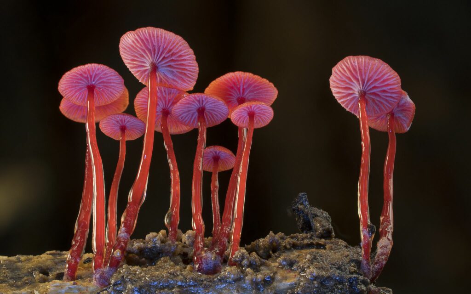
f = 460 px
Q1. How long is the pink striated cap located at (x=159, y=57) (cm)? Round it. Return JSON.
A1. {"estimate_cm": 1}

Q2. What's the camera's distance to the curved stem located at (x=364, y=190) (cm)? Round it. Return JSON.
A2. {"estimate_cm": 5}

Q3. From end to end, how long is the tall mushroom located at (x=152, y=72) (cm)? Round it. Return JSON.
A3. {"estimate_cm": 3}

